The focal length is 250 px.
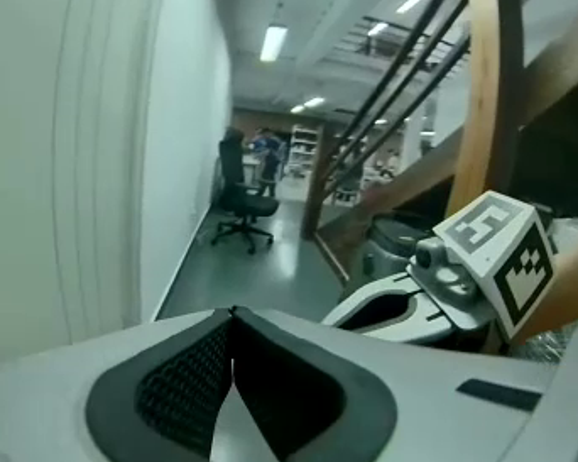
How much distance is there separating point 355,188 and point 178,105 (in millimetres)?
2936

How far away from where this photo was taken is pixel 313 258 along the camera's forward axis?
9.077 ft

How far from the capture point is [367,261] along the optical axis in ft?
5.14

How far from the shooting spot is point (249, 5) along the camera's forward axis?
204.6 centimetres

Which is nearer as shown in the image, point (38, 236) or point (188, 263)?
point (38, 236)

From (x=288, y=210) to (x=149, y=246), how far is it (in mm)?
2927

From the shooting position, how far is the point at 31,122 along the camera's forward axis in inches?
10.28

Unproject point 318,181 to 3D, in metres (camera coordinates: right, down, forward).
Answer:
(0.361, -0.572, 3.055)

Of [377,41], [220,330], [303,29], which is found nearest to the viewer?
[220,330]

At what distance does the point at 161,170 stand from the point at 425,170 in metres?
1.41

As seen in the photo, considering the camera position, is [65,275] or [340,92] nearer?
[65,275]

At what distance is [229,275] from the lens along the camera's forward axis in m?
2.06

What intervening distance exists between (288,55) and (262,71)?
0.48 meters

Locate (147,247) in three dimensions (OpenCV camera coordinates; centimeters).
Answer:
(-59.9, 9.1, 100.0)

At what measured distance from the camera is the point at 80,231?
19.10 inches

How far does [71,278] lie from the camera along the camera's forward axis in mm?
477

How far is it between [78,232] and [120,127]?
32.7cm

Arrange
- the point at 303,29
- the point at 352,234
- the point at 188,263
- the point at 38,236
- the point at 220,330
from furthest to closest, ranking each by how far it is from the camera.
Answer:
the point at 303,29
the point at 352,234
the point at 188,263
the point at 38,236
the point at 220,330

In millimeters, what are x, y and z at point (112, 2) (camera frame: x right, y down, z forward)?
(-393, -542, 357)

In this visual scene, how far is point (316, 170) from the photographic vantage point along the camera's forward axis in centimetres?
301.1

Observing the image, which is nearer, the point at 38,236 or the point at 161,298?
the point at 38,236

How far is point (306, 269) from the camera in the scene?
8.219ft

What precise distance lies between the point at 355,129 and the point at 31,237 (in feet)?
8.13
